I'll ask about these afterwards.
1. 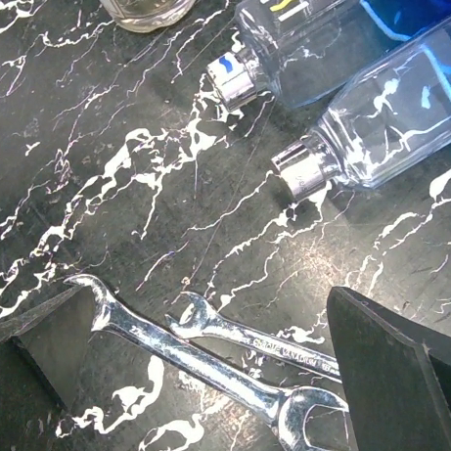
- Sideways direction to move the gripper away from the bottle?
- Left.
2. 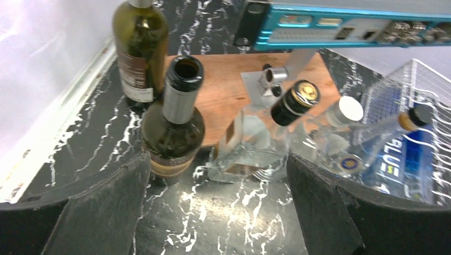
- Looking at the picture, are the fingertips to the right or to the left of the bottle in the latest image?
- Right.
